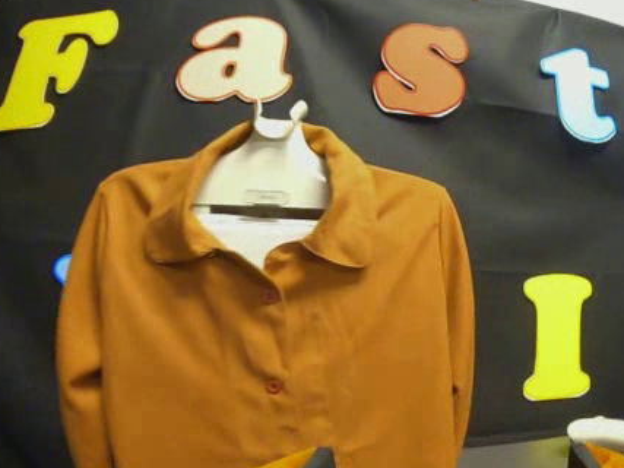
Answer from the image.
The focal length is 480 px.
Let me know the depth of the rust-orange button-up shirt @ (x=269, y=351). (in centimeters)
about 43.1 cm
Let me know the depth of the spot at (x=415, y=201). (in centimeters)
about 48.1 cm
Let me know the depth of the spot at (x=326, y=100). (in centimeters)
about 91.8 cm
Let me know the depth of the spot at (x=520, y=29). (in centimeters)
about 99.0 cm
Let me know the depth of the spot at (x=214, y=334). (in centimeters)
about 43.5 cm
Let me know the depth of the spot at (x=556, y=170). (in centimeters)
about 93.6 cm
